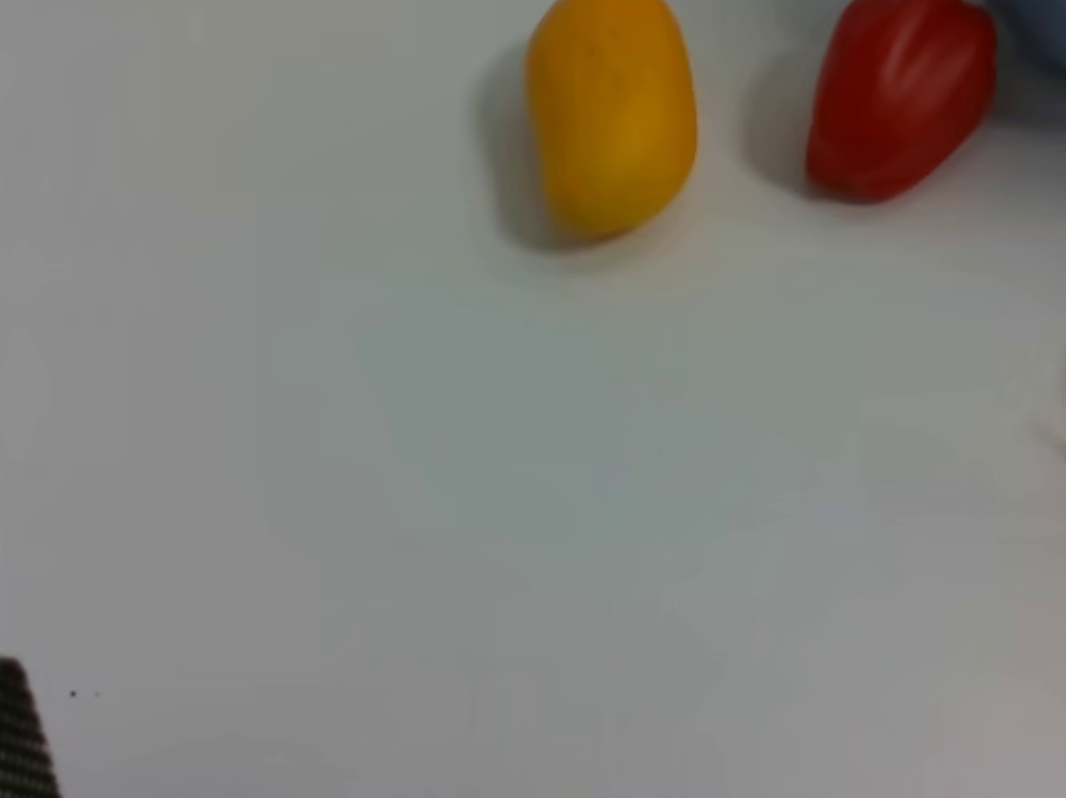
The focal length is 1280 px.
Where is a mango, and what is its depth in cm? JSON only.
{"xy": [613, 104], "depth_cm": 39.5}
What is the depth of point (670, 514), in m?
0.360
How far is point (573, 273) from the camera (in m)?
0.417
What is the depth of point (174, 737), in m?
0.317
